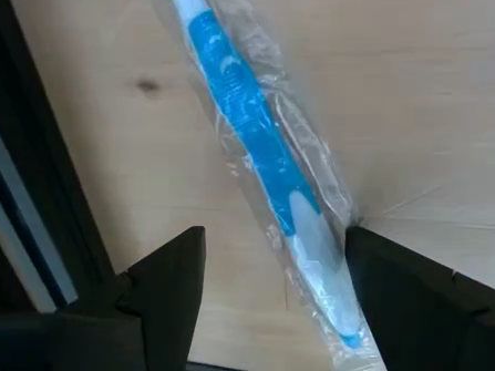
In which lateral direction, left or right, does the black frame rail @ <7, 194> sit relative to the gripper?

left

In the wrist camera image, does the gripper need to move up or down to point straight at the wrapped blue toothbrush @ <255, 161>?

That's a move up.

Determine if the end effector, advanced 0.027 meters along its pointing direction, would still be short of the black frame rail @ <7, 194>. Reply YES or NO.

NO

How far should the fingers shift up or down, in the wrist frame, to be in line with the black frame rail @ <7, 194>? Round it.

About 0.01 meters up.

